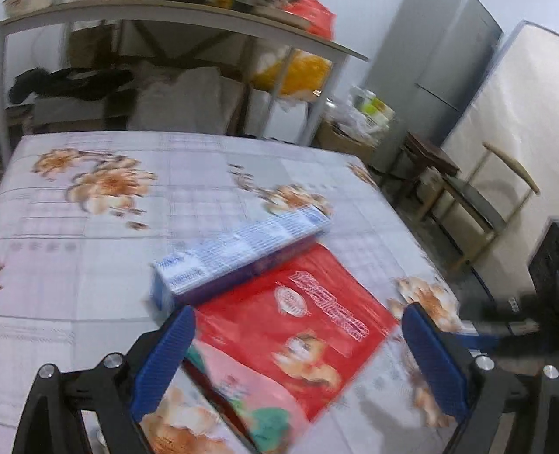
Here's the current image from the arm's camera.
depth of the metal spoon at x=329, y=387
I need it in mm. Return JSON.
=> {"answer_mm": null}
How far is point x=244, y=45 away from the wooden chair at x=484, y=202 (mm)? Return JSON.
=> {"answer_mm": 1626}
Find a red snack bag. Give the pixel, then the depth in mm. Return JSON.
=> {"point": [296, 334], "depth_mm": 237}
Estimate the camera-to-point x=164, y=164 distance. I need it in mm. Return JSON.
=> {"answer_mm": 377}
